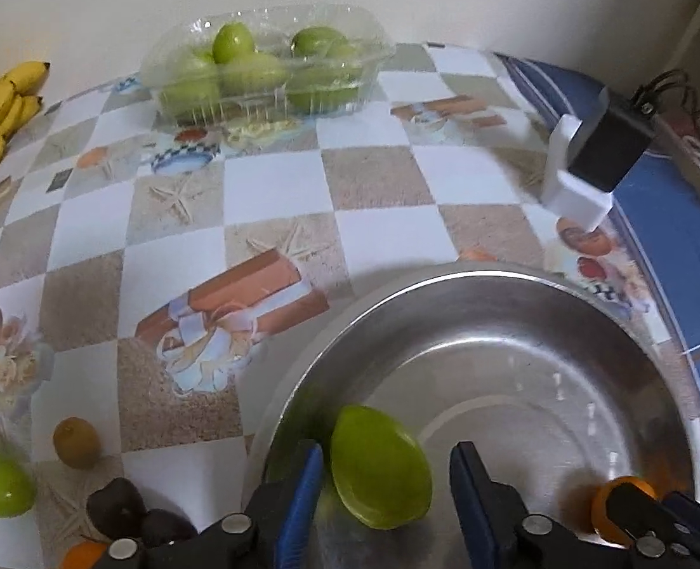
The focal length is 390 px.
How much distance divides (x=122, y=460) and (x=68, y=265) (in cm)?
13.6

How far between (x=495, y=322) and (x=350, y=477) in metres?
0.11

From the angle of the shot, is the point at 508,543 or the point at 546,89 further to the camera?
the point at 546,89

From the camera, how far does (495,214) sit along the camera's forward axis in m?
0.25

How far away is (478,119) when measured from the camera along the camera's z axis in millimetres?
310

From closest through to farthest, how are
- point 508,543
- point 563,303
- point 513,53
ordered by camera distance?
point 508,543, point 563,303, point 513,53

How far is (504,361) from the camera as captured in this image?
193 mm

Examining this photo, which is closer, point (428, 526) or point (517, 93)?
point (428, 526)

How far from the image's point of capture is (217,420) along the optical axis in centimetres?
17.0

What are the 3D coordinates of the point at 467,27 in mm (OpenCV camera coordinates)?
(126, -309, 372)

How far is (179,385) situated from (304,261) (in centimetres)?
9.4

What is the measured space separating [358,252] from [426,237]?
4.3 centimetres

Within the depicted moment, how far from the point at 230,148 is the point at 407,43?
25.4cm

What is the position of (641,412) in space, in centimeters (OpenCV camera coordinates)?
(16.7, 6.7, 16.9)

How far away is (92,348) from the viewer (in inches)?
7.22

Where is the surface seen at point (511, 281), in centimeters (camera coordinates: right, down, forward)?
(8.1, -0.3, 18.6)

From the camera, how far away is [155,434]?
0.16 m

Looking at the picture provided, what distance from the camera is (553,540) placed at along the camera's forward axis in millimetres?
57

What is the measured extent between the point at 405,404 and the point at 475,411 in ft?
0.12

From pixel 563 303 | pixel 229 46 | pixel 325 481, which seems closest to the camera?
pixel 325 481

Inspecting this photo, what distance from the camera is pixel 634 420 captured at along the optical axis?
0.17 m

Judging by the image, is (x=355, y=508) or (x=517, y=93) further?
(x=517, y=93)

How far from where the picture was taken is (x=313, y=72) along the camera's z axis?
24.6cm
